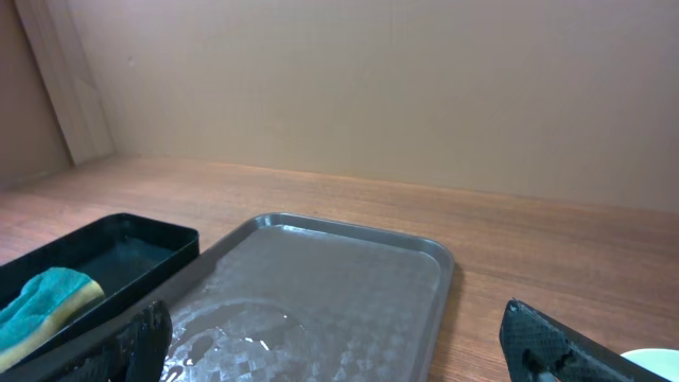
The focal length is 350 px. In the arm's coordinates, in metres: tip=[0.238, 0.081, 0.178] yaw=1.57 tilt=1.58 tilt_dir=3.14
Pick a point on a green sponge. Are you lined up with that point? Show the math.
Green sponge: pixel (62, 290)
Going straight down, the gripper lands: below the picture
Offset right in the picture ≈ -0.310 m
Offset up in the picture ≈ 0.220 m
Picture right, in the arm's axes = (cos(yaw), sin(yaw)) = (cos(1.57), sin(1.57)) = (0.001, 1.000)
Picture up, in the arm's axes = (-sin(yaw), cos(yaw)) = (-1.000, 0.001)
Move = offset right · picture right + offset up · picture up = -0.310 · (0.001, 1.000) + 0.220 · (-1.000, 0.001) = (-0.220, -0.310) m
New position = tip + move = (0.238, 0.081) + (-0.220, -0.310) = (0.018, -0.229) m
Distance to move = √((-0.220)² + (-0.310)²) = 0.380 m
Lined up (within 0.02 m)? 0.380 ≥ 0.02, so no
